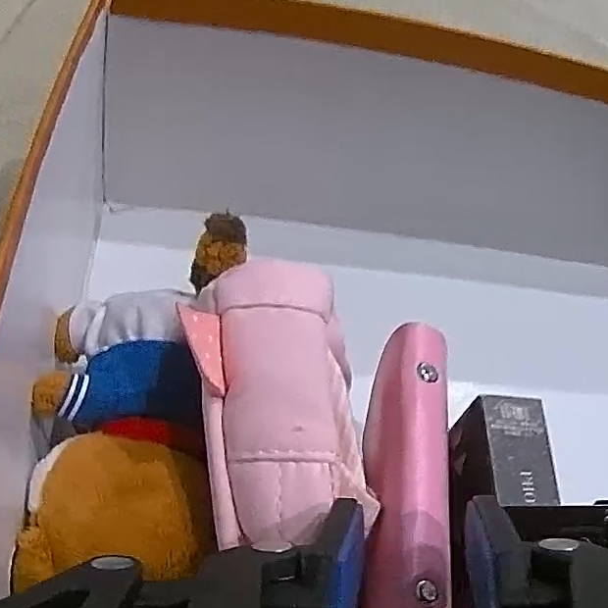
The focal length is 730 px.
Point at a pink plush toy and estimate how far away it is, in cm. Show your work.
Pixel: (266, 338)
Opposite edges: (204, 416), (348, 386)
Apparent span = sqrt((348 - 204)**2 + (416 - 386)**2) = 147 px
Actual span ~ 3.7 cm
Distance = focal length * actual span / apparent span = 730 * 3.7 / 147 = 18.4 cm
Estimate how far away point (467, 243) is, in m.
0.348
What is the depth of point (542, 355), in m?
0.326
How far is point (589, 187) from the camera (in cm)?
31.9
